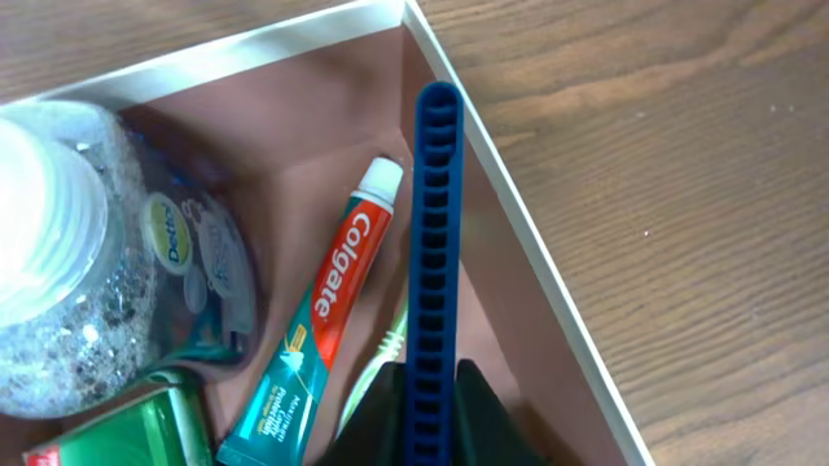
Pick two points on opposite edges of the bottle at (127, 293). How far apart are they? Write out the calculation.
Actual size ≈ 6.6 cm
Endpoints: (127, 133), (127, 386)
Size in the image = 386 - 133 = 253 px
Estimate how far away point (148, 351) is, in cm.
10.2
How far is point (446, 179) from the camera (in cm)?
8.3
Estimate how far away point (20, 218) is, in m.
0.076
